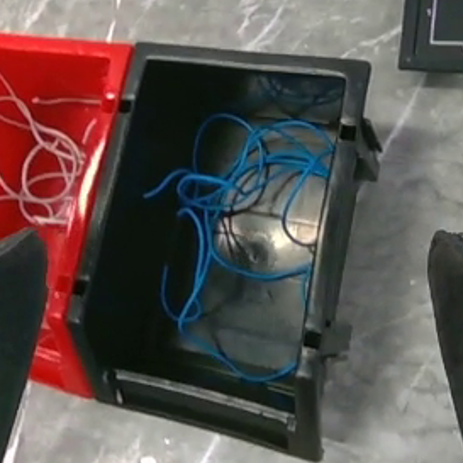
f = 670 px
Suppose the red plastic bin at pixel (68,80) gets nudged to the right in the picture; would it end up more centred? Yes.
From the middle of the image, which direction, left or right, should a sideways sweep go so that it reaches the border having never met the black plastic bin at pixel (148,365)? Right.
